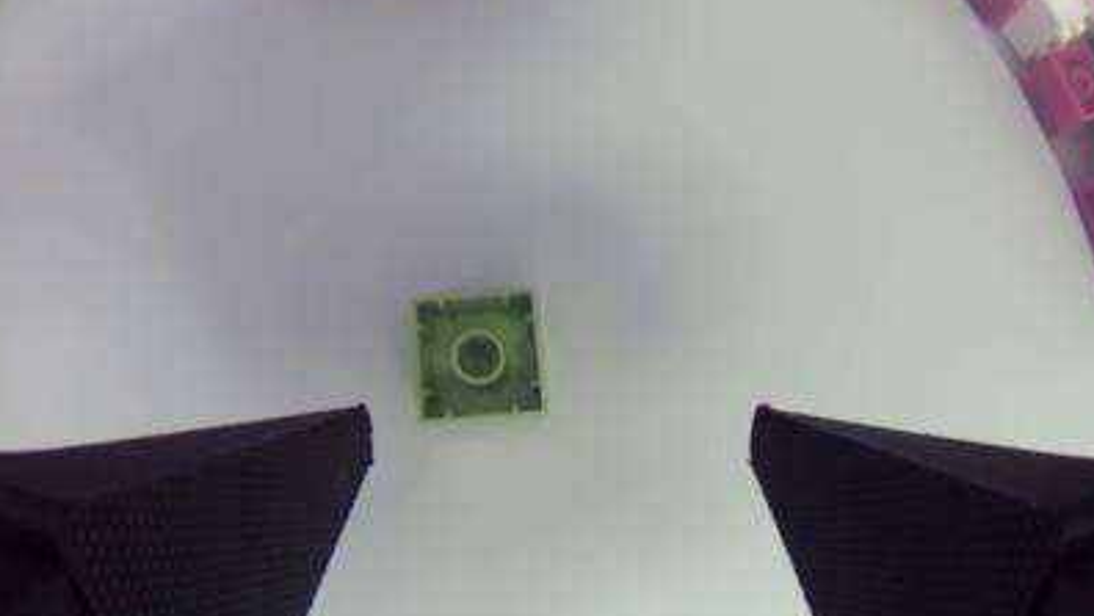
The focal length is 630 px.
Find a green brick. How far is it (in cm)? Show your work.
Location: (479, 377)
Opposite edges: (417, 360), (538, 350)
Apparent size = √((538 − 417)² + (360 − 350)²) = 121 px
Real size ≈ 3.1 cm
Depth = focal length × real size / apparent size = 630 × 3.1 / 121 = 16.1 cm
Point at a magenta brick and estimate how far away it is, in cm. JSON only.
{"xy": [1070, 87], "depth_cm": 18.1}
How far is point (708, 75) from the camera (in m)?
0.201
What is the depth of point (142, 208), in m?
0.179
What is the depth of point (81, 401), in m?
0.160
